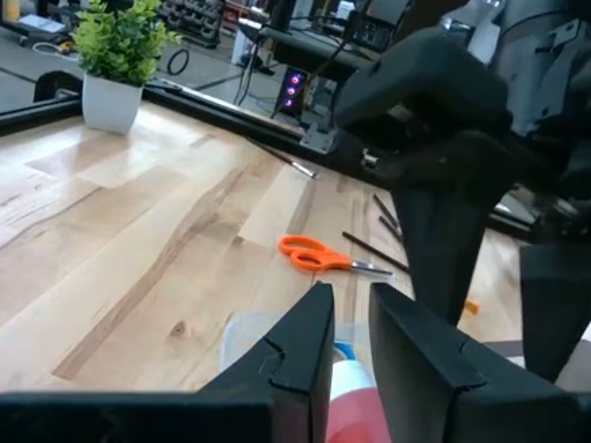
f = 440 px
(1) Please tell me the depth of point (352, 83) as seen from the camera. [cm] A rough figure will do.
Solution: I'd estimate 19 cm.
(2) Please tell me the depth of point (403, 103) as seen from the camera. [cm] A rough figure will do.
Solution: I'd estimate 16 cm.
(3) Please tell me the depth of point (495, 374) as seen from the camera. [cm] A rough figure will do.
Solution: I'd estimate 6 cm.
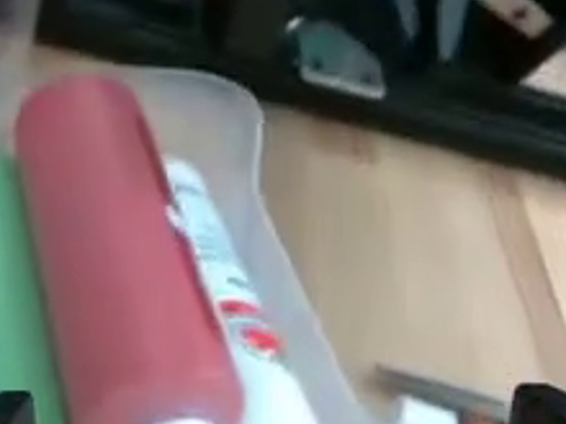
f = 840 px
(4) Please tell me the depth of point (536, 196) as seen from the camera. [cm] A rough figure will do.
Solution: I'd estimate 51 cm.
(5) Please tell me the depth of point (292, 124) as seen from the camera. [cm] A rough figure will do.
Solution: I'd estimate 48 cm.
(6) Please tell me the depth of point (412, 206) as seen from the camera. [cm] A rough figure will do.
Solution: I'd estimate 46 cm.
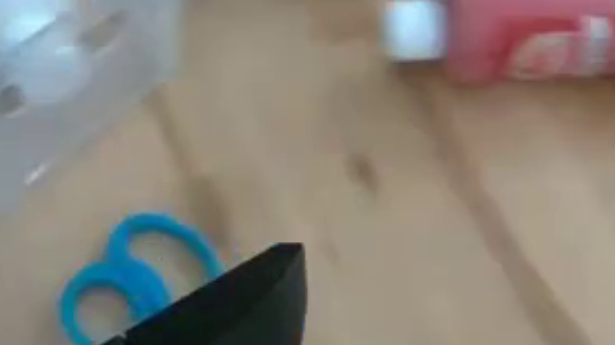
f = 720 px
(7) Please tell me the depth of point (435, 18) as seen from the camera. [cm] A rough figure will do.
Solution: I'd estimate 32 cm.
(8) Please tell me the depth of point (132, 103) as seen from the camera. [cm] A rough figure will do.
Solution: I'd estimate 33 cm.
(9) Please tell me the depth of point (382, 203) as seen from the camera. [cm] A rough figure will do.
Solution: I'd estimate 32 cm.
